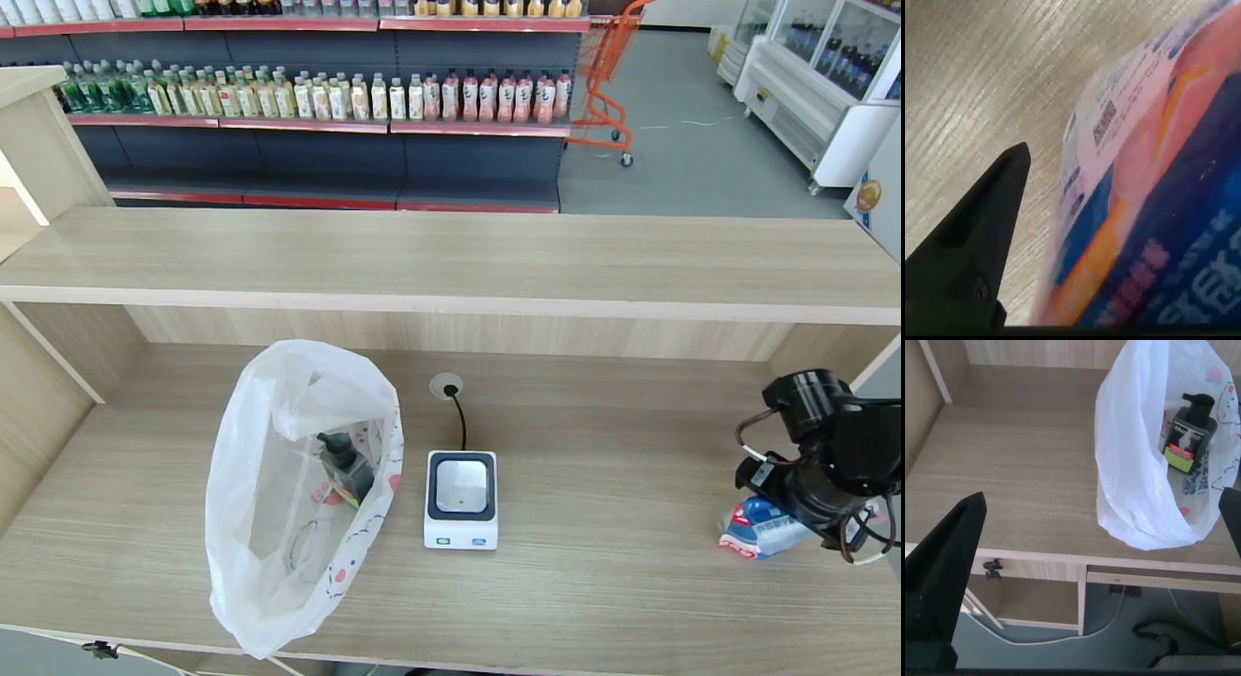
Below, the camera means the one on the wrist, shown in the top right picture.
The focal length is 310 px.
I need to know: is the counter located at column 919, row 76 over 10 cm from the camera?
yep

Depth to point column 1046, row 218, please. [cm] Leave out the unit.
22

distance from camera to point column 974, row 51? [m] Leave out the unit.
0.18

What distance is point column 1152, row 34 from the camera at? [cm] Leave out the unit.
17

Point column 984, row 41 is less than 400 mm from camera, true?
yep

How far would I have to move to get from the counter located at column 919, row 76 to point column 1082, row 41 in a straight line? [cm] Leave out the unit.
10

